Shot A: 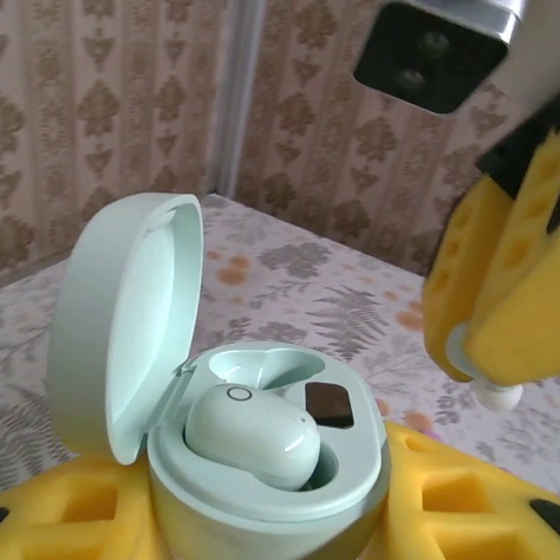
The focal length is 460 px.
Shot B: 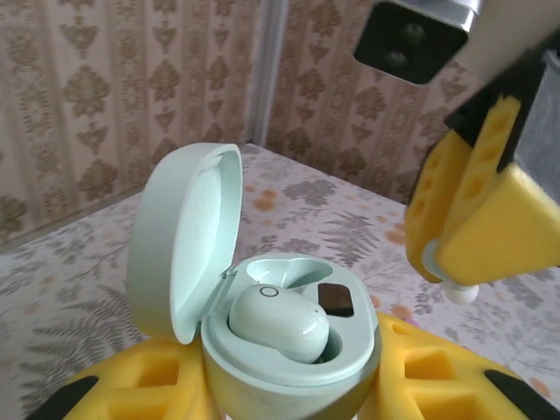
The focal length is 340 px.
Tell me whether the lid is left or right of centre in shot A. left
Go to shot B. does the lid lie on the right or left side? left
